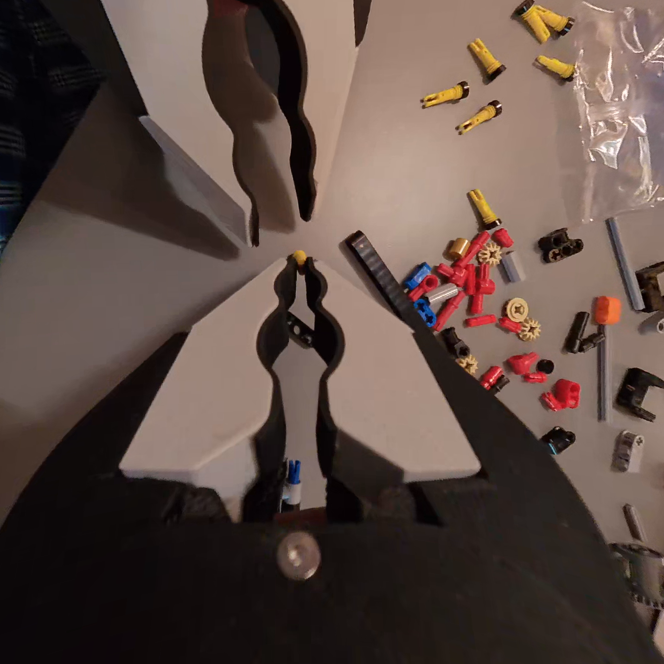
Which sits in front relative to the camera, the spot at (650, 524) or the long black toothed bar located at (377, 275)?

long black toothed bar located at (377, 275)

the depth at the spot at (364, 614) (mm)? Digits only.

48

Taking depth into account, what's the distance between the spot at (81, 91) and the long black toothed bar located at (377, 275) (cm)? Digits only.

15.3

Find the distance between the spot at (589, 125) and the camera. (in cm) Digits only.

20.0

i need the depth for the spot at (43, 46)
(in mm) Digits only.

137

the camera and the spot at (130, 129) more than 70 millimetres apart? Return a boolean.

True

